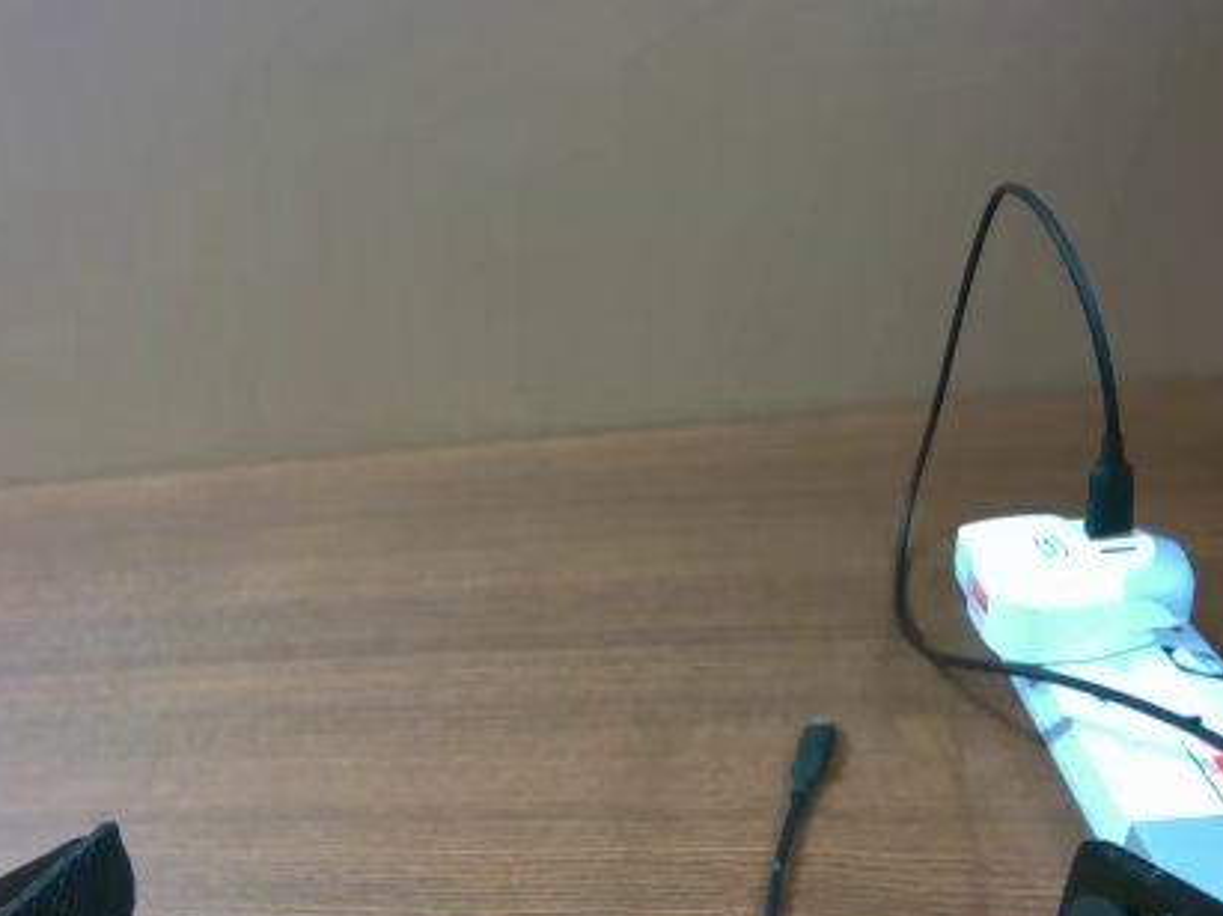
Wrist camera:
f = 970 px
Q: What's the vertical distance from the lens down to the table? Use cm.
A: 24.7
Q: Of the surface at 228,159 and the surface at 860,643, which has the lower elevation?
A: surface at 860,643
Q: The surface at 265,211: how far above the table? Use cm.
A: 16.1
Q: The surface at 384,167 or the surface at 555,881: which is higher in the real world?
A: surface at 384,167
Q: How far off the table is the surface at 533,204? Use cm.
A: 14.5
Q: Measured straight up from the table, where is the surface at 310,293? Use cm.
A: 10.9
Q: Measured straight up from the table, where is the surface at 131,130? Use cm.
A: 21.6
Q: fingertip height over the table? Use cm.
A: 17.1
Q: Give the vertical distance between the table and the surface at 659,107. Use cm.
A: 18.7
